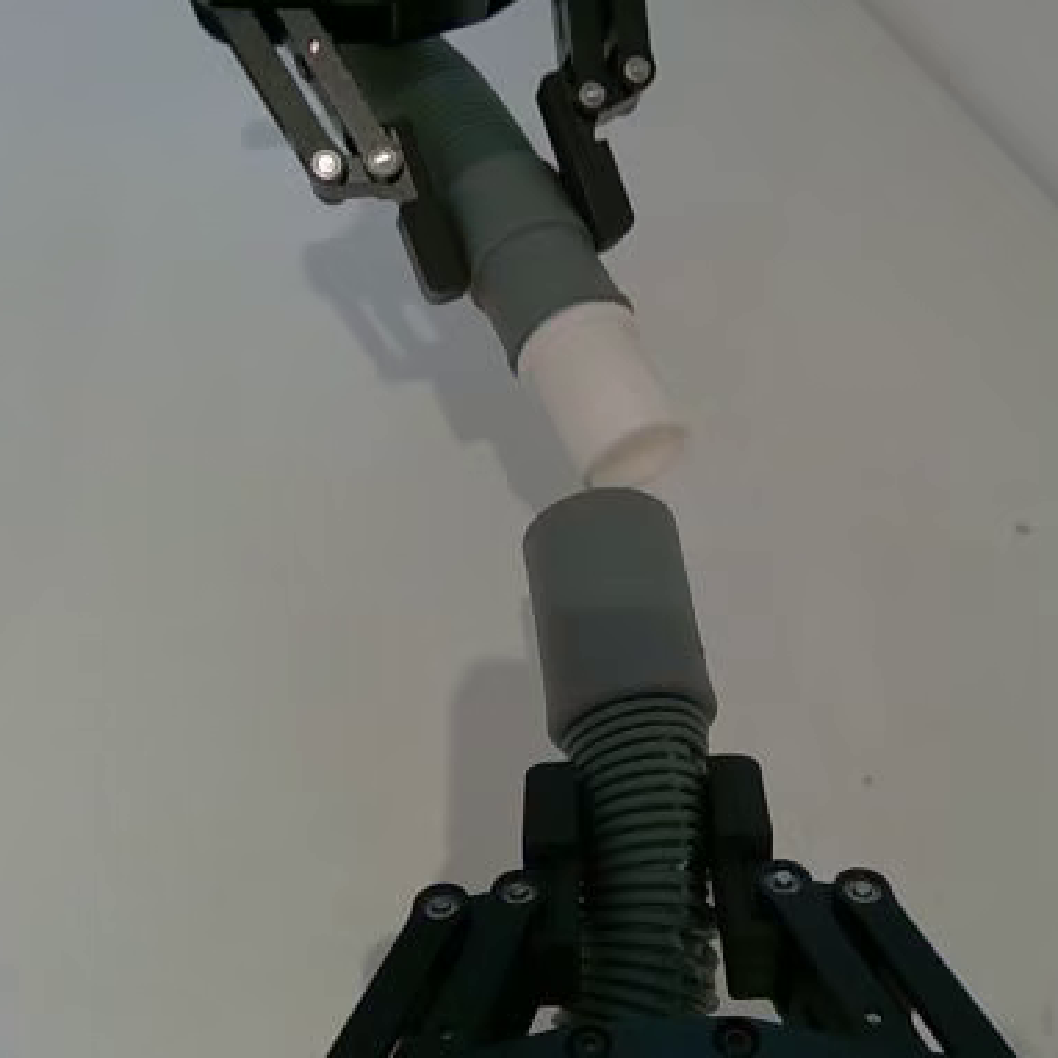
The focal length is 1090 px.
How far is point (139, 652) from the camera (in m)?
0.239
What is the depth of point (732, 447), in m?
0.336
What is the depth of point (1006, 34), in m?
0.477
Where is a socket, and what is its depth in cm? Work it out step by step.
Pixel: (610, 602)
Endpoints: (535, 621), (691, 598)
Apparent size = √((691 - 535)² + (621 - 598)²) = 158 px
True size ≈ 2.4 cm
Depth = focal length × true size / apparent size = 1090 × 2.4 / 158 = 16.6 cm
